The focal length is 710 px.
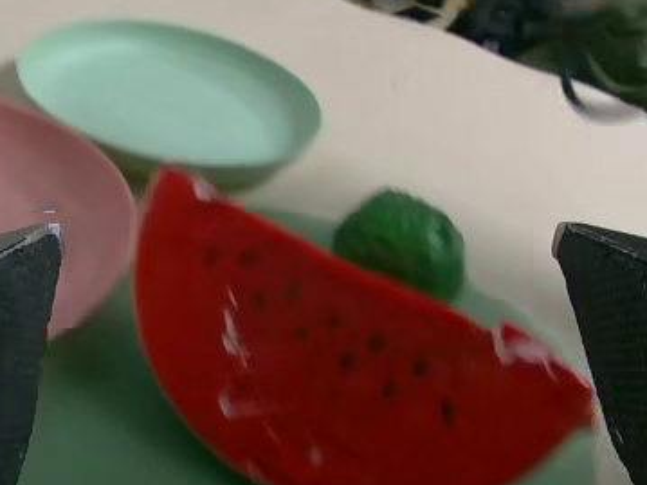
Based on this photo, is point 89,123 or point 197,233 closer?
point 197,233

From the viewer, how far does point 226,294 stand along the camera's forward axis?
23.7 cm

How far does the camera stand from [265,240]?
0.768 ft

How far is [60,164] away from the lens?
1.127ft

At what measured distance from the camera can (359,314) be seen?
226mm

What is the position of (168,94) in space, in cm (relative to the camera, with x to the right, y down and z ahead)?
(-10.3, -9.9, 46.2)

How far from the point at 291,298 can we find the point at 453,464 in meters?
0.068

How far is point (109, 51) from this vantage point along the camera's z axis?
47.8 centimetres

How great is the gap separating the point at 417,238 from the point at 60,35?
28.8 cm

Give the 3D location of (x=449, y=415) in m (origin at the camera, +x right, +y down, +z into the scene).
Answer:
(0.036, 0.051, 0.219)

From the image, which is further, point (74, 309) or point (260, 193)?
point (260, 193)

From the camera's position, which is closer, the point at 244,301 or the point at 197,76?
the point at 244,301

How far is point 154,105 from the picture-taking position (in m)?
0.444

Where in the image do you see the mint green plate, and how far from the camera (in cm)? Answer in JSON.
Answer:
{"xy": [164, 92], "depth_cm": 46.2}

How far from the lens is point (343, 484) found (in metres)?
0.228

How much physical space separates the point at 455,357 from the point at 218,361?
0.248 feet

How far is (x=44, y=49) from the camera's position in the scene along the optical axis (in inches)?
16.88
